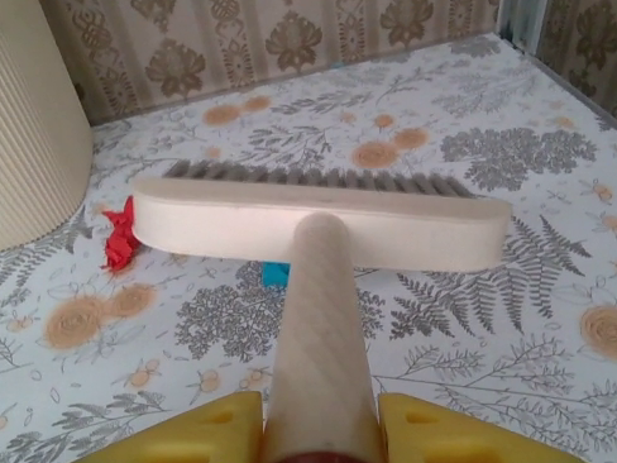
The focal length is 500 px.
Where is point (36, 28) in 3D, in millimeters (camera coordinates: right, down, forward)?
(-228, -170, 409)

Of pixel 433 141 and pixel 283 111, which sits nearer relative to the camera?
pixel 433 141

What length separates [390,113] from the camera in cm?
49.7

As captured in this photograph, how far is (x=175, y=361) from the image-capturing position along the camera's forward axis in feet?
1.07

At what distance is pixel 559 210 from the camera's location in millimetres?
379

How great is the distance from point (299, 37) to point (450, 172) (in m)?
0.27

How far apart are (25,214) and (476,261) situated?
1.208ft

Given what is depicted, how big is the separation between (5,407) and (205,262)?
0.16 metres

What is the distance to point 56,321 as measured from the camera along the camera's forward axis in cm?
36.2

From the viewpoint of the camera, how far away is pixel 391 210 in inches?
7.38

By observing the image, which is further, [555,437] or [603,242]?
[603,242]

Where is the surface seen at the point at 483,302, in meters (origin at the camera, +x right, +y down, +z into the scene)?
(0.117, 0.048, 0.330)

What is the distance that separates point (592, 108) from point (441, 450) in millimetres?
493

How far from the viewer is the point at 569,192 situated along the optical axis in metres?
0.39

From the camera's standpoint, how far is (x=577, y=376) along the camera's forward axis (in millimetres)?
287

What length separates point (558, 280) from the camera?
0.34 meters

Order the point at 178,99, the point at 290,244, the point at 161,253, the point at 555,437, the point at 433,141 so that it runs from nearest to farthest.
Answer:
1. the point at 290,244
2. the point at 555,437
3. the point at 161,253
4. the point at 433,141
5. the point at 178,99

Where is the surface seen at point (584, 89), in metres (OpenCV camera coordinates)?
(0.318, -0.164, 0.560)

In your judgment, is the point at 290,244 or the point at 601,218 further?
the point at 601,218

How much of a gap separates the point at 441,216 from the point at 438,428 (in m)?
0.12

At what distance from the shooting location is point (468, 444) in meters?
0.07

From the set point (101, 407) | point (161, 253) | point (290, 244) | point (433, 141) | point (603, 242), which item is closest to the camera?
point (290, 244)
